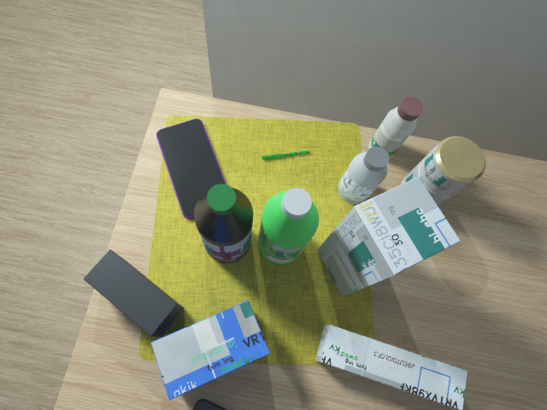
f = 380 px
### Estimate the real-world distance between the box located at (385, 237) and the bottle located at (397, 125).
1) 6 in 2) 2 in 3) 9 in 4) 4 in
3) 9 in

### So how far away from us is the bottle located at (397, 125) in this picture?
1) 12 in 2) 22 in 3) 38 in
2) 22 in

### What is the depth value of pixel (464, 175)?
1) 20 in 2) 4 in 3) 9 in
1) 20 in

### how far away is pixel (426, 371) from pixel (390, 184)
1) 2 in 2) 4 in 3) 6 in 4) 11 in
4) 11 in

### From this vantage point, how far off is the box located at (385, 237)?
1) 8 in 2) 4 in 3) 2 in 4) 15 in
4) 15 in

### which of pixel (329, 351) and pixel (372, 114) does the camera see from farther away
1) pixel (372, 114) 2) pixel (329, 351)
1) pixel (372, 114)

